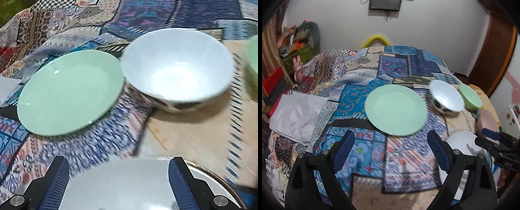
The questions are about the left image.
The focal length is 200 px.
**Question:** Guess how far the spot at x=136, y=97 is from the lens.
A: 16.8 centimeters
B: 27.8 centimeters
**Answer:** B: 27.8 centimeters

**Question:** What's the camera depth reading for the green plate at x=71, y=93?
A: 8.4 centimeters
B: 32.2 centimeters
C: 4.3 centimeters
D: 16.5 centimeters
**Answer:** B: 32.2 centimeters

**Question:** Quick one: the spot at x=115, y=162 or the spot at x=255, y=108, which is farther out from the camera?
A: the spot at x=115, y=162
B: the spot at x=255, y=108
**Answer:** B: the spot at x=255, y=108

